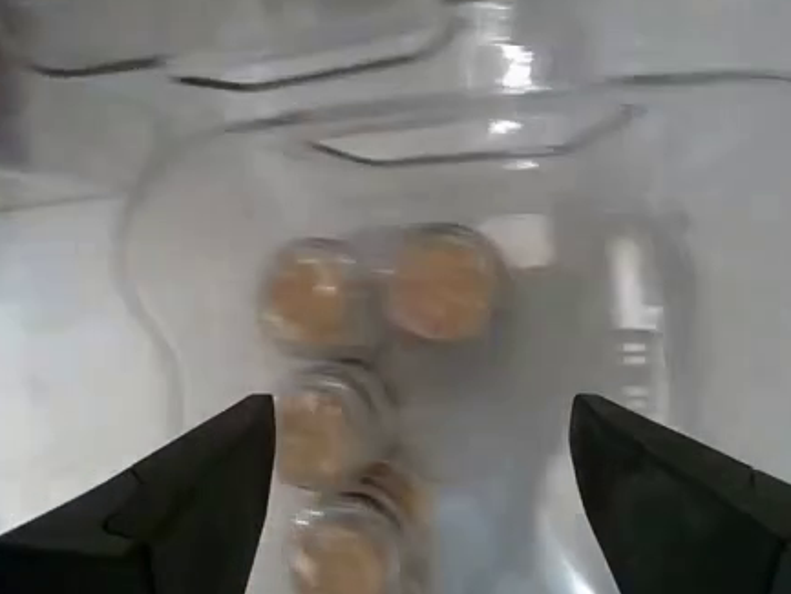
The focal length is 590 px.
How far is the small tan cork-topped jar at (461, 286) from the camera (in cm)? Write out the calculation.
Actual size ≈ 3.5 cm
Opposite edges: (392, 271), (500, 295)
Size in the image = √((500 - 392)² + (295 - 271)²) = 111 px
Distance from the camera = focal length × actual size / size in the image = 590 × 3.5 / 111 = 18.6 cm
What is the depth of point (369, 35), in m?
0.238
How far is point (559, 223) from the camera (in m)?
0.223
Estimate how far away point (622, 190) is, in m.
0.217
